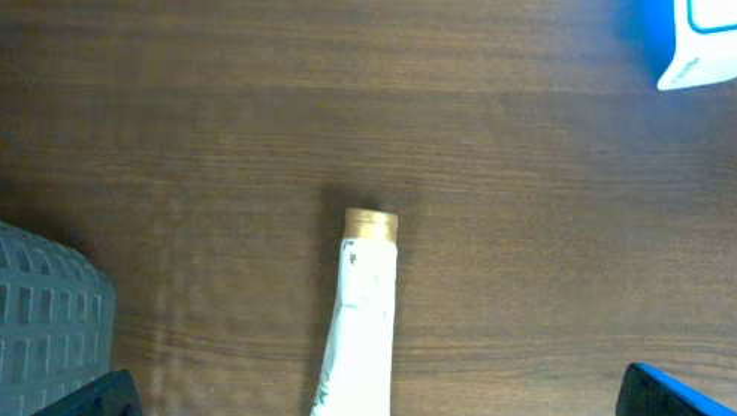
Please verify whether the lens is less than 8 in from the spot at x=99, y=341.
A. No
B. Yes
A

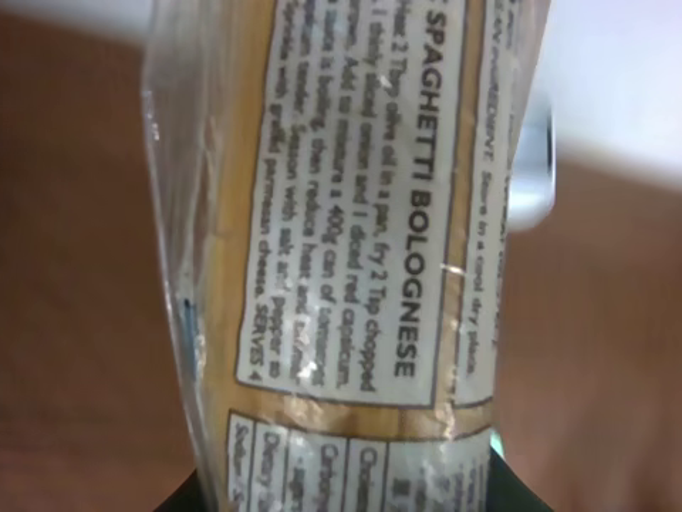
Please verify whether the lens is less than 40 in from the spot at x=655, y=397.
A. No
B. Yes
B

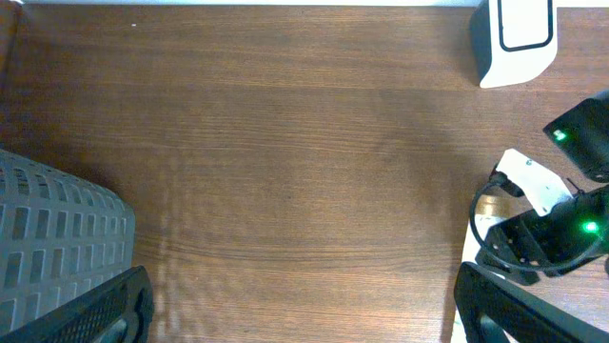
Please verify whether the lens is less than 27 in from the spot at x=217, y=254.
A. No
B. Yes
B

